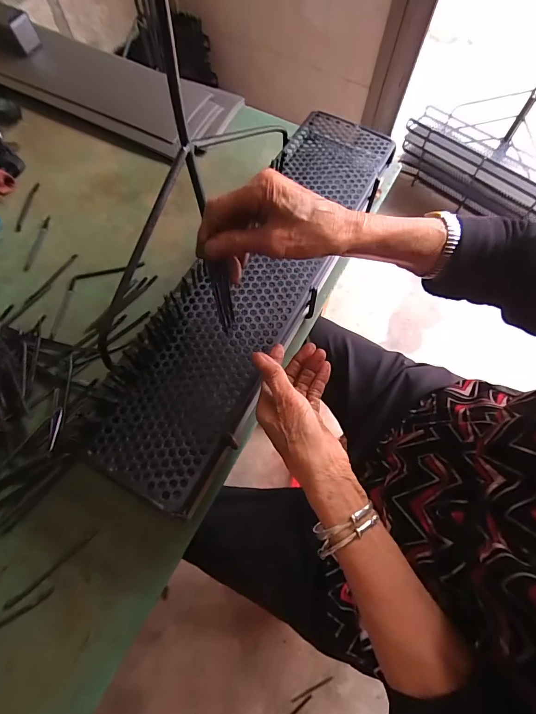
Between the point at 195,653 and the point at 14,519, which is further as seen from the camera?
the point at 195,653

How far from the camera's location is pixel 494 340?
107.1 cm

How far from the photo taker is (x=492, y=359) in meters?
1.076

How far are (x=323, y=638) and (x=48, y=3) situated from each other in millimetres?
1657

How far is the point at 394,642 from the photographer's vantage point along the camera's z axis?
250 mm

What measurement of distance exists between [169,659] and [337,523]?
869 millimetres

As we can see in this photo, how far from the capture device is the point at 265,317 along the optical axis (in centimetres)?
42.0

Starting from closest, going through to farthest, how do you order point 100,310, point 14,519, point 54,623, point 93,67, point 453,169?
point 54,623
point 14,519
point 100,310
point 93,67
point 453,169

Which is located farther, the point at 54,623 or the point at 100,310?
the point at 100,310

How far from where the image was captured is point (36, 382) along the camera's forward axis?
1.566ft

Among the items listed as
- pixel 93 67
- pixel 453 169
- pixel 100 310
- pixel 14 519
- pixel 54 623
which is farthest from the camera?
pixel 453 169

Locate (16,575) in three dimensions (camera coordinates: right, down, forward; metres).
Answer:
(-0.273, 0.238, 0.385)

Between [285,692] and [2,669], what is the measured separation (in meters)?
0.714

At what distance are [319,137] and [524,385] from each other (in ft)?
3.173

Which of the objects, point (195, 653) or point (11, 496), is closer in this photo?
point (11, 496)

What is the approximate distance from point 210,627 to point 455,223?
3.285 ft

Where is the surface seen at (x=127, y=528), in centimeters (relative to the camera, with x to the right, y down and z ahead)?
(-16.0, 19.6, 40.4)

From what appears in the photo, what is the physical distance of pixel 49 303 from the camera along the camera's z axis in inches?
20.72

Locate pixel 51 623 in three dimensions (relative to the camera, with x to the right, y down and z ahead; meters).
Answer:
(-0.226, 0.278, 0.369)

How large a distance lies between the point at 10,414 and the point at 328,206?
1.470ft

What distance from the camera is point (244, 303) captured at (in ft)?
1.400

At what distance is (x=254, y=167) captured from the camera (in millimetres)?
662

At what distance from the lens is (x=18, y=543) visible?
398mm
